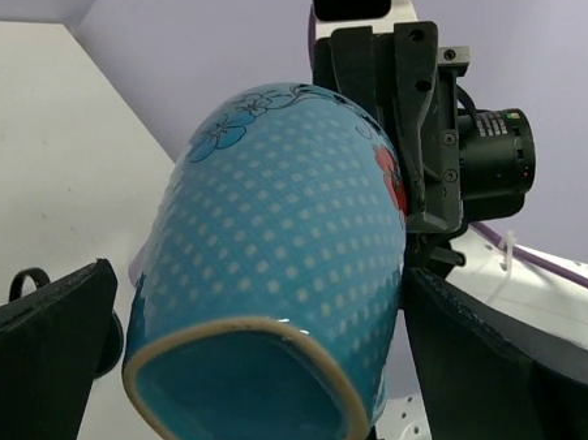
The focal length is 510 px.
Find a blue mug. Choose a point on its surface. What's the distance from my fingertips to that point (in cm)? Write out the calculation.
Where the fingertips would meet: pixel (256, 276), depth ≈ 14.9 cm
Blue mug: pixel (266, 309), depth ≈ 11.1 cm
Forward = object depth − fingertip depth = 11.1 − 14.9 = -3.8 cm
Right of the fingertips ≈ 0.4 cm
Down from the fingertips ≈ 0.3 cm
Distance = √(forward² + right² + down²) = √((-3.8)² + 0.4² + 0.3²) = 3.8 cm
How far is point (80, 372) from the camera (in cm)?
12.7
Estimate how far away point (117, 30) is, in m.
0.86
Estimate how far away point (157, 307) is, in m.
0.12
